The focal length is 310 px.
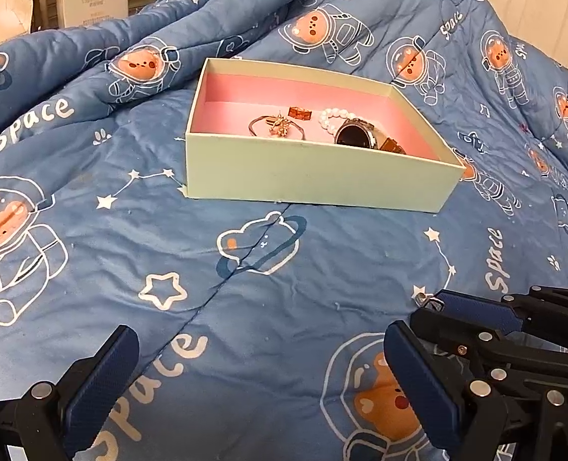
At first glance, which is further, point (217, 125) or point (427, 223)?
point (217, 125)

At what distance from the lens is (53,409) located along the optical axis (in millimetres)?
52

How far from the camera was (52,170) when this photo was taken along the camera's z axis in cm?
16.5

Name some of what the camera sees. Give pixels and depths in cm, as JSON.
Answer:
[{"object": "blue space-print quilt", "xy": [213, 291], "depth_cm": 14.8}]

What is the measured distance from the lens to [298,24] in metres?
0.304

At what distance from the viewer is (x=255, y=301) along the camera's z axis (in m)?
0.150

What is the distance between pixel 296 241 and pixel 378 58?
0.303m

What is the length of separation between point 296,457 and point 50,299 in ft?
0.436

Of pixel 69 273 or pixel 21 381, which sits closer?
pixel 21 381

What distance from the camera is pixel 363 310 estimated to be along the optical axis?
0.518ft

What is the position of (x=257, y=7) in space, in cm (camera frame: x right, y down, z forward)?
(-2.5, -25.5, 28.4)

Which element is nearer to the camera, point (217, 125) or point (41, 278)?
point (41, 278)

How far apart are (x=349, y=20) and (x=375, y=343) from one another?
34.7 centimetres

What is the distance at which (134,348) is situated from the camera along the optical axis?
0.101 metres

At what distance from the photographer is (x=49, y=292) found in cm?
11.7

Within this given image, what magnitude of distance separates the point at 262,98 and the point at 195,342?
0.253 m

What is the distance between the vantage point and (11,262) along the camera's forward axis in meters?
0.117

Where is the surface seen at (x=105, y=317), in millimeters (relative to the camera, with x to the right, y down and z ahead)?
(-82, 40, 121)
